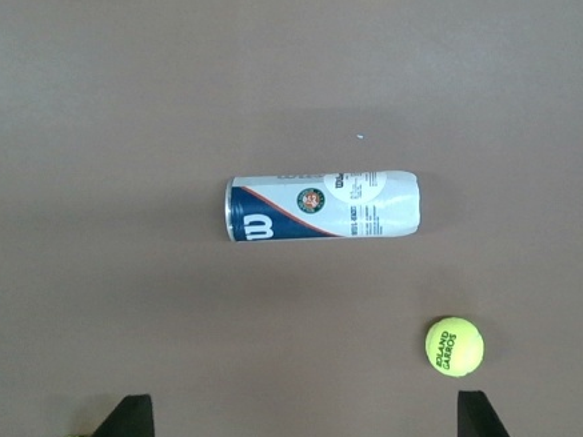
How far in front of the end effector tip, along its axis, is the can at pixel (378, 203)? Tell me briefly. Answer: Close to 15.7 inches.
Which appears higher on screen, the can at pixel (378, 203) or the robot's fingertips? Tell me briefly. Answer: In the picture, the can at pixel (378, 203) appears higher than the robot's fingertips.
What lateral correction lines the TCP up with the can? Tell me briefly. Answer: Probably 2.2 inches right.
